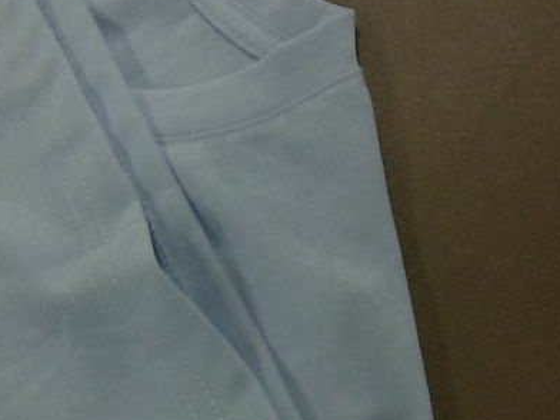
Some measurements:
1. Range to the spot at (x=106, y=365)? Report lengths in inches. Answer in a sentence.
Measured from the camera, the spot at (x=106, y=365) is 7.6 in away.
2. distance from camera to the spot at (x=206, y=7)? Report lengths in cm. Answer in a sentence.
Looking through the camera, the spot at (x=206, y=7) is about 21.5 cm away.
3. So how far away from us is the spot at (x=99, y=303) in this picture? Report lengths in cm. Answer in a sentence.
The estimated depth of the spot at (x=99, y=303) from the camera is 19.9 cm.
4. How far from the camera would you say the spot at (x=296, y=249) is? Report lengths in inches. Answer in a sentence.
The estimated depth of the spot at (x=296, y=249) from the camera is 7.3 in.
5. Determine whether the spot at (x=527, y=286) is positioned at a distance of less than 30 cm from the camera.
Yes.
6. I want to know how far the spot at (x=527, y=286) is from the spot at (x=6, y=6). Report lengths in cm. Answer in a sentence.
In the real scene, the spot at (x=527, y=286) and the spot at (x=6, y=6) are separated by 19.8 cm, point to point.
